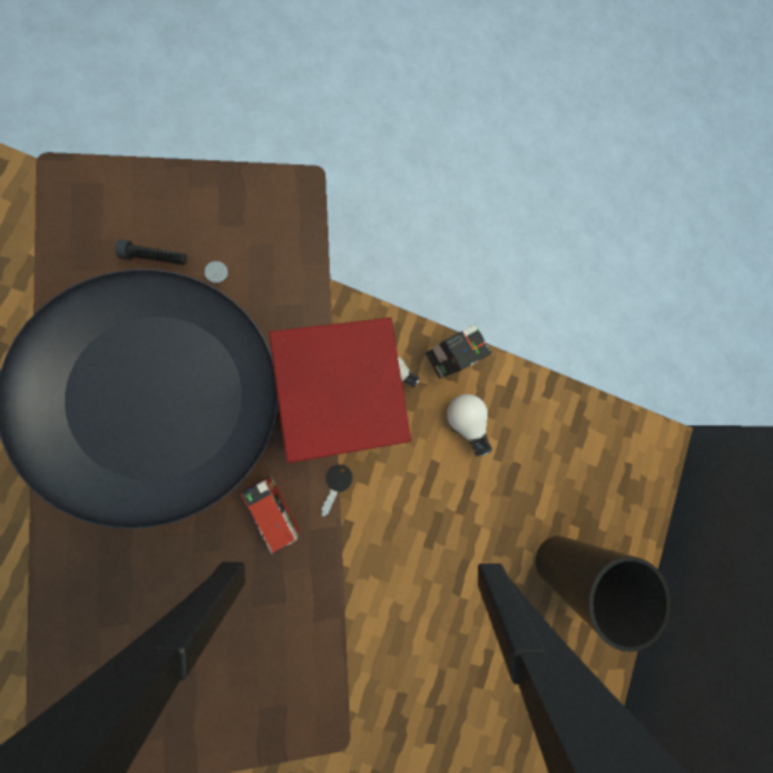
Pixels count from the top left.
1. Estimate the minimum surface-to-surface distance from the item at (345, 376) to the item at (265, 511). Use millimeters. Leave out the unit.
36
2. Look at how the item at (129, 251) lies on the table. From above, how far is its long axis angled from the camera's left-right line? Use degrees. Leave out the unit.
6
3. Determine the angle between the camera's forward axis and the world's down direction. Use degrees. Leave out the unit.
10
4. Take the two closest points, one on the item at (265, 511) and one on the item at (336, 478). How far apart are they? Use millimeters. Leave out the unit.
22
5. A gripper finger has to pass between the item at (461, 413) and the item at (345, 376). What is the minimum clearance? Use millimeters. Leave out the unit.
65
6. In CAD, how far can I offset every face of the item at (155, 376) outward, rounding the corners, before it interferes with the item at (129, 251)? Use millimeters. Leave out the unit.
18
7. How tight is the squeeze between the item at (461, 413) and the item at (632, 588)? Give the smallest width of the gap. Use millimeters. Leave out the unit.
101
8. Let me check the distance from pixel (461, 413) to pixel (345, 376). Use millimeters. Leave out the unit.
161
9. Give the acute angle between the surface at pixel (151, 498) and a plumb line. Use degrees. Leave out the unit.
63
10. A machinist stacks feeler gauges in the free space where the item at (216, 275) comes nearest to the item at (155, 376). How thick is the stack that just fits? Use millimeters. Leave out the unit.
20
